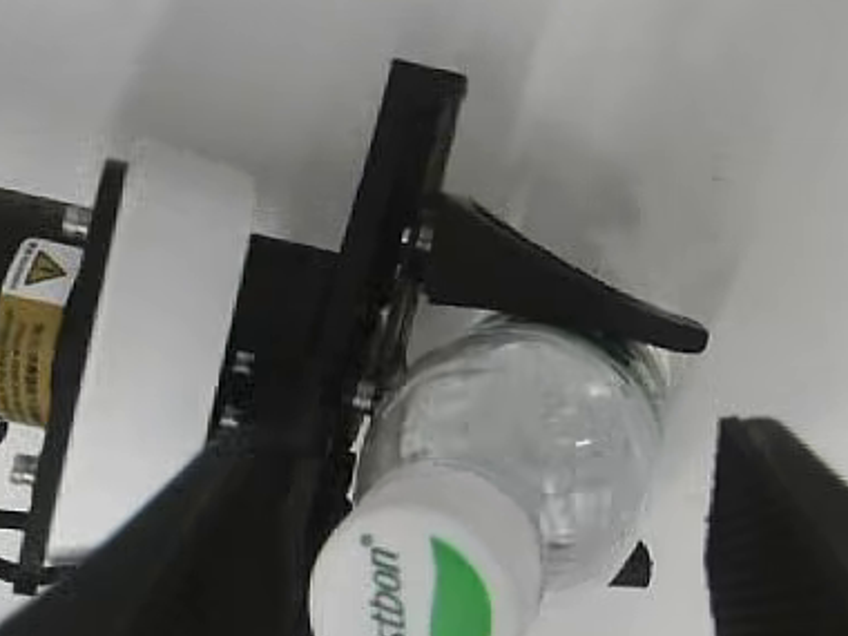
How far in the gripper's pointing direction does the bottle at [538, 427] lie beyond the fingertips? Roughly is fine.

Around 8 cm.

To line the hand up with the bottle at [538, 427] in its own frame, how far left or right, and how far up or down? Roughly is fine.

1 cm to the right, then 4 cm down.

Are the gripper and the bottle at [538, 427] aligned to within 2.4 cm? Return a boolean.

False

